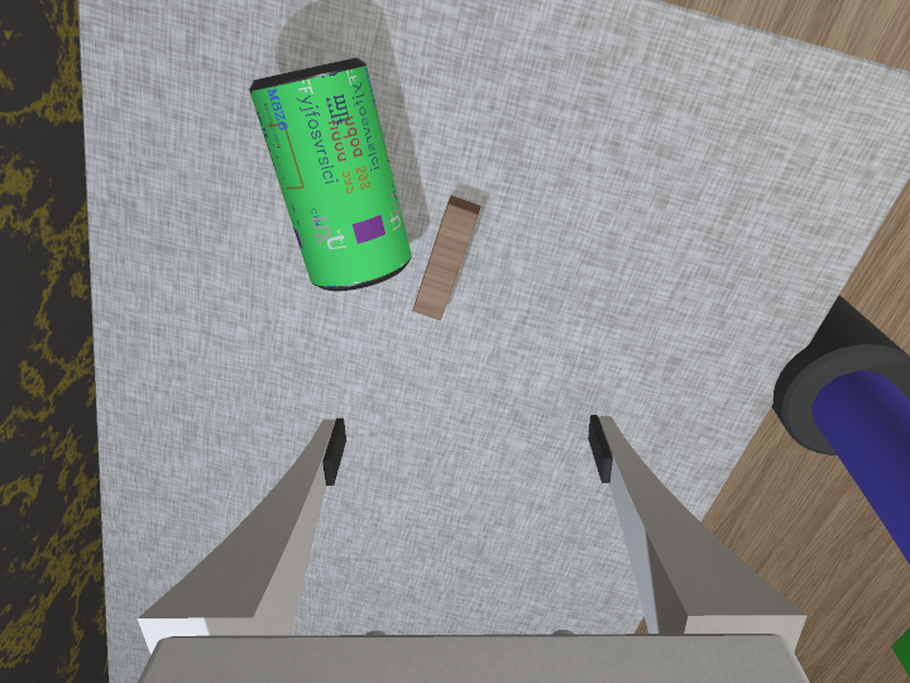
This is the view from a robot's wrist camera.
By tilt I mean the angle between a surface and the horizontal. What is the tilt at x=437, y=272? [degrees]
0
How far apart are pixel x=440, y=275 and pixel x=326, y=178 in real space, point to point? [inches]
4
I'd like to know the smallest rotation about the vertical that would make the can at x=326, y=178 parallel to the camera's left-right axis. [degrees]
79
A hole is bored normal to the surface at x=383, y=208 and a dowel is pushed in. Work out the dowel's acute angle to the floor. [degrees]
30
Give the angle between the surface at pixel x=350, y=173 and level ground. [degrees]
33
